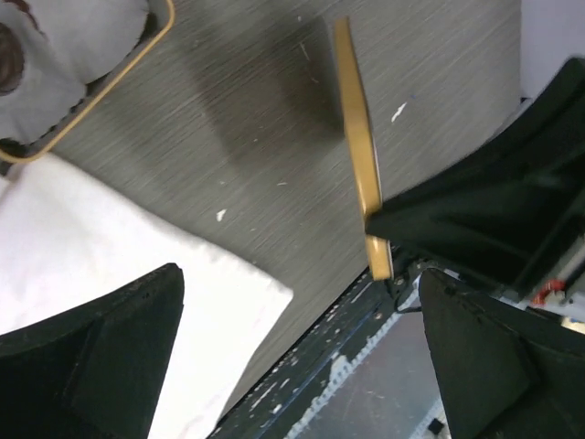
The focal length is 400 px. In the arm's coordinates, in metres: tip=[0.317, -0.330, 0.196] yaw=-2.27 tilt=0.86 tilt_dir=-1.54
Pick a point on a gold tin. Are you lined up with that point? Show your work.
Gold tin: pixel (56, 137)
Going straight down, the gripper lands at: (137, 182)
Error right in the picture ≈ -0.050 m
Error up in the picture ≈ 0.041 m
Picture right, in the arm's axes = (cos(yaw), sin(yaw)) = (cos(-2.27), sin(-2.27)) = (-0.644, -0.765)
Picture up, in the arm's axes = (-sin(yaw), cos(yaw)) = (0.765, -0.644)
Move = error right · picture right + error up · picture up = -0.050 · (-0.644, -0.765) + 0.041 · (0.765, -0.644) = (0.064, 0.012) m
Goal = tip + move = (0.317, -0.330) + (0.064, 0.012) = (0.381, -0.318) m
Length of the move = √(0.064² + 0.012²) = 0.065 m
Lined up (within 0.02 m)? 0.065 ≥ 0.02, so no
